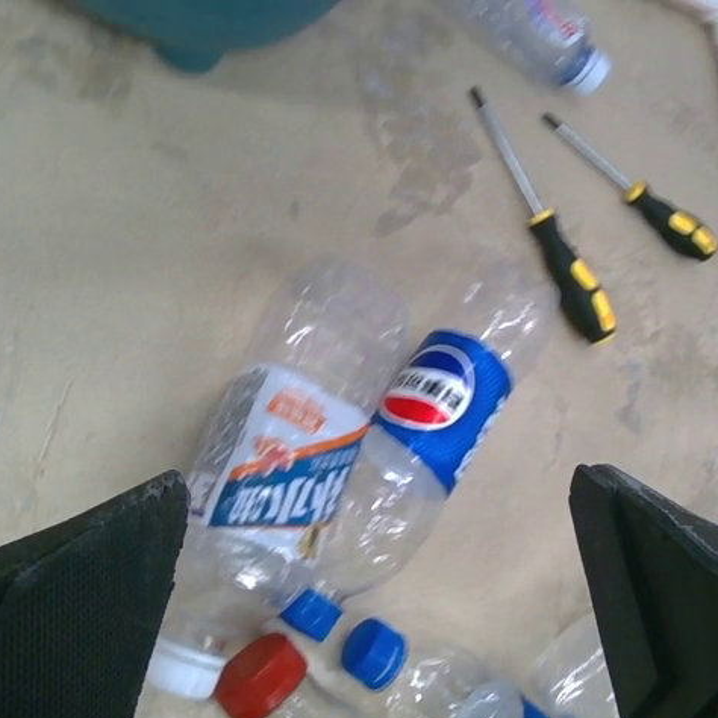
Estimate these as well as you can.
approach-axis distance from the fingertips to the white-labelled bottle at <279, 456> = 3 inches
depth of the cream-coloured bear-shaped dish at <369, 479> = Not in this picture
